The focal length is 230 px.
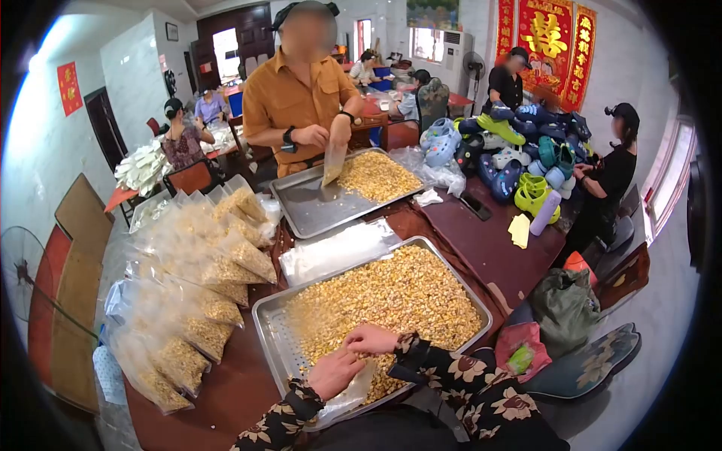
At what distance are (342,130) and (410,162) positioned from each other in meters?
0.460

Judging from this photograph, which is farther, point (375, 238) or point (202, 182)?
point (202, 182)

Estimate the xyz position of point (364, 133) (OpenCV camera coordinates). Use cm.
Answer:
(8.2, -54.3, 148.2)

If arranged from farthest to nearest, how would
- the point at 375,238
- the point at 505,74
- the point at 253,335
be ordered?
the point at 505,74, the point at 375,238, the point at 253,335

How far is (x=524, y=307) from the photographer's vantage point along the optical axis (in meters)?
0.984

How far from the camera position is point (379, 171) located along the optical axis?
103.6 centimetres

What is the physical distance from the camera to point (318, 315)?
22.41 inches

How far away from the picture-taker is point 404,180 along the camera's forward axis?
968mm

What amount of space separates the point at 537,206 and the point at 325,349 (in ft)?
3.422

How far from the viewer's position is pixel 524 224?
83.6cm

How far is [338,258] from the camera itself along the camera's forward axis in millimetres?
706

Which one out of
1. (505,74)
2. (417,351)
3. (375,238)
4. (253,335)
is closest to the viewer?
(417,351)

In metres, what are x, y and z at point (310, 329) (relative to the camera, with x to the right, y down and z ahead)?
(-0.108, 0.301, 0.552)

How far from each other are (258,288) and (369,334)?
1.408ft

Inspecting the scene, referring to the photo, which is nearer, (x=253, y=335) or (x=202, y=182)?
(x=253, y=335)

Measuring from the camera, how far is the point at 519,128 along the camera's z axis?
36.61 inches

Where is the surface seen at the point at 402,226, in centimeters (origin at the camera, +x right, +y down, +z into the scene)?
(18.7, 4.2, 84.3)

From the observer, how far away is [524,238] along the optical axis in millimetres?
780

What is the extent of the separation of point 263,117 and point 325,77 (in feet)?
1.042

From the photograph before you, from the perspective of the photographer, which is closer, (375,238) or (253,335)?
(253,335)

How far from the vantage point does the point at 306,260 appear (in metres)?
0.689

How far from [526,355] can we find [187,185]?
271.9 cm

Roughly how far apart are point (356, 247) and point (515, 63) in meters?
2.225
